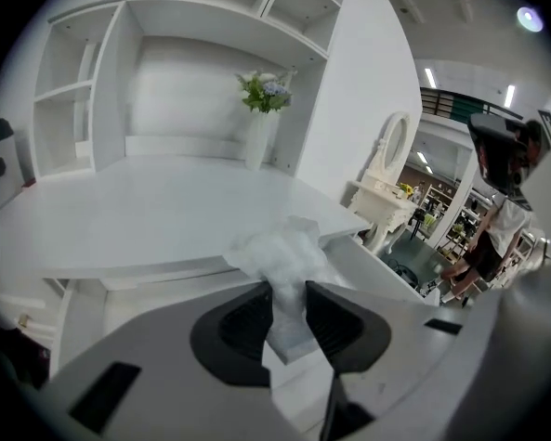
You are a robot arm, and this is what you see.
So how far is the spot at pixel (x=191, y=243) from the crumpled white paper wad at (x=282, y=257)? 10.7 centimetres.
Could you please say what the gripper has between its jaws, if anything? The gripper appears to be holding a crumpled, white, soft-looking item that resembles tissue or thin plastic.
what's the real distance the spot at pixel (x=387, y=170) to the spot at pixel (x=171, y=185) 176.4 centimetres.
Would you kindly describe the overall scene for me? A white desk with open shelves above it fills much of the view, with a vase of flowers standing on it and an open drawer below. Gripper jaws reach in from the bottom of the photo. To the right there is an ornate white piece with an oval mirror, a person in dark shorts, and a large indoor space with ceiling lights.
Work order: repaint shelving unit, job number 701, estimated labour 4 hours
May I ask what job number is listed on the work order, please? The job number listed is 701.
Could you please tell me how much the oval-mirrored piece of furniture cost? I'm sorry, but its price can't be told from a photo.
